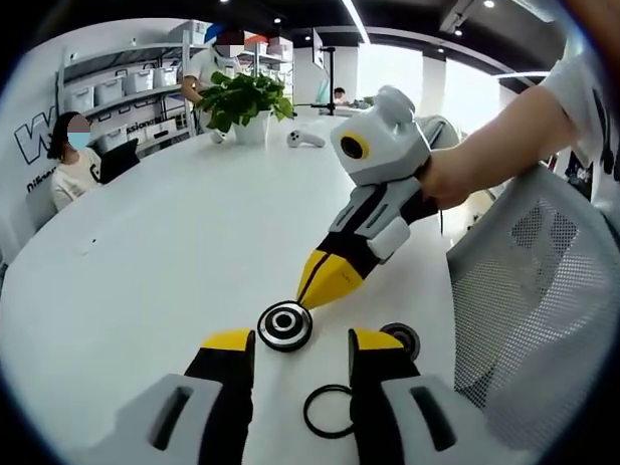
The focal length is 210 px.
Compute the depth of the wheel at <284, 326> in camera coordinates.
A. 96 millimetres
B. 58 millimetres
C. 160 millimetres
C
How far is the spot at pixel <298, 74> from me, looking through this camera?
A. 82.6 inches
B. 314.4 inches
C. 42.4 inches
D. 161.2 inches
D
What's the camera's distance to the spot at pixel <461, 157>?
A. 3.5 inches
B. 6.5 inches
B
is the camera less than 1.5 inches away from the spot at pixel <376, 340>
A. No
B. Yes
A
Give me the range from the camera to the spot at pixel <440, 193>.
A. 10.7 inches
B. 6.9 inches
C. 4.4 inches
B
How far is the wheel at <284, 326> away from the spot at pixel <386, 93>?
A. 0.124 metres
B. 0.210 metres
B
